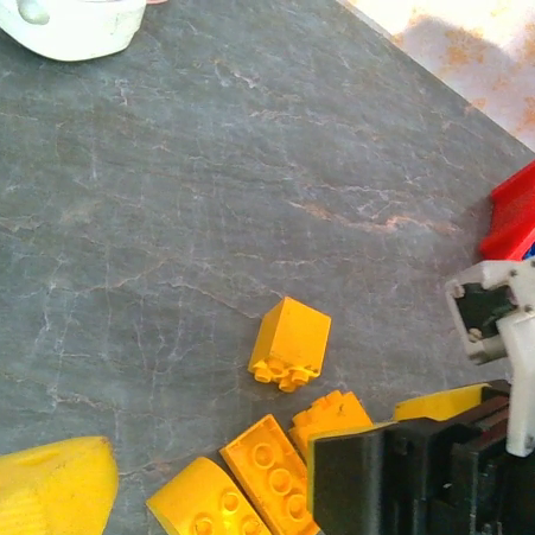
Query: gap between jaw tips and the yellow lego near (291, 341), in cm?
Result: ~16.8 cm.
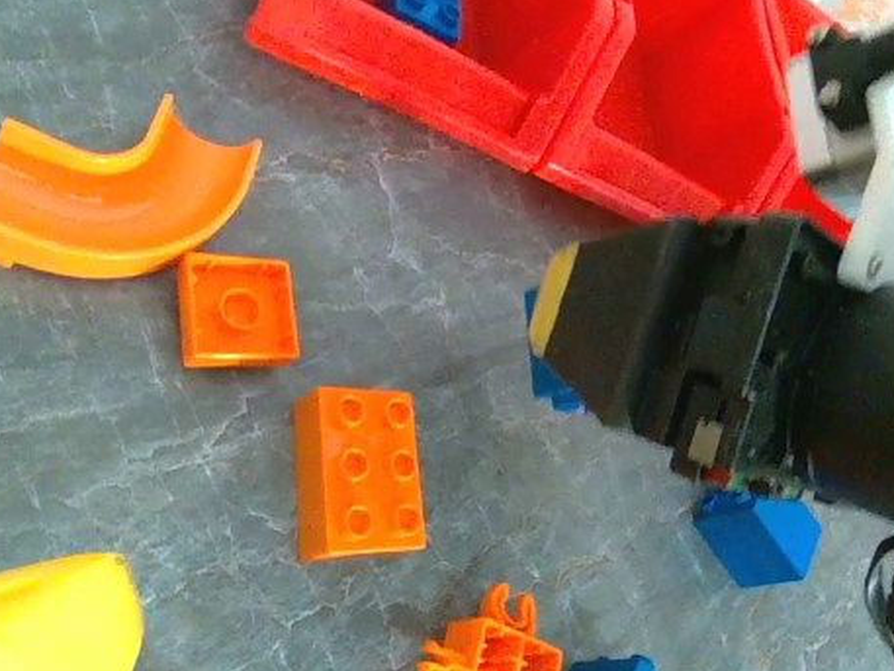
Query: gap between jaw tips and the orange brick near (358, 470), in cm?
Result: ~13.4 cm.
